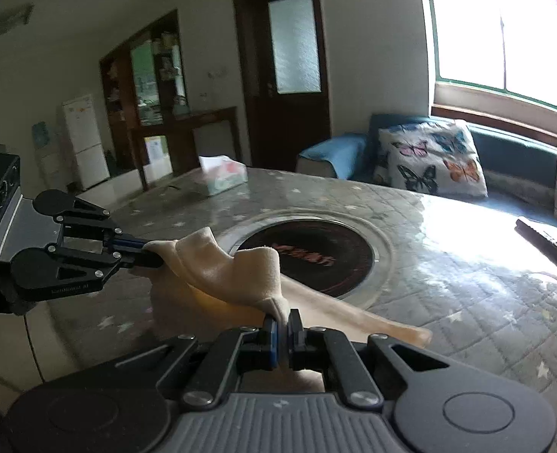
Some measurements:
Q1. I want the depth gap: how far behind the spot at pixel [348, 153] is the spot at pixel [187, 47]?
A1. About 0.97 meters

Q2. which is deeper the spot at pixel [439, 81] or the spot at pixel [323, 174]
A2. The spot at pixel [439, 81]

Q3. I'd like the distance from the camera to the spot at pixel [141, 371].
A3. About 0.06 meters

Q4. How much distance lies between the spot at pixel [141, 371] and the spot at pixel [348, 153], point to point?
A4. About 1.65 meters

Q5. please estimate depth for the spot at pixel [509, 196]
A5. About 1.35 meters

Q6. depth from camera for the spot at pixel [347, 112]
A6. About 2.02 meters

